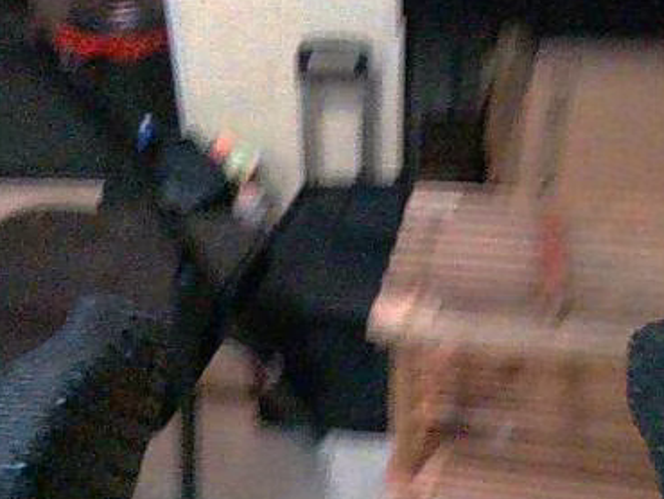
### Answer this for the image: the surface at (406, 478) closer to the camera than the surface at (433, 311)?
no

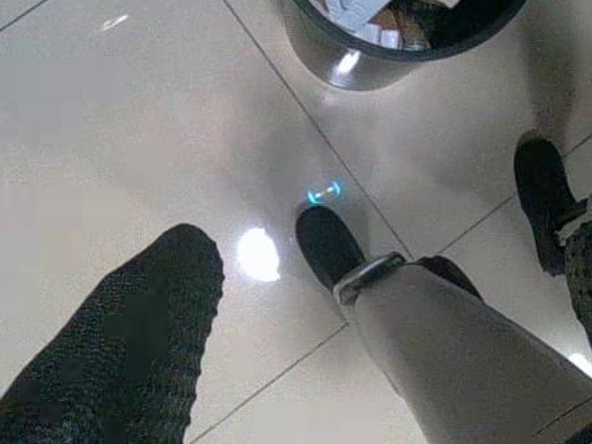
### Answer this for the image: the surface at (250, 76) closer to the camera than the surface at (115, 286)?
no

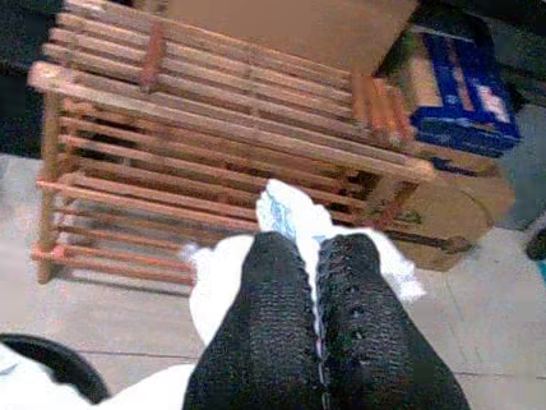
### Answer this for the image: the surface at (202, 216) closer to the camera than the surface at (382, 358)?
no

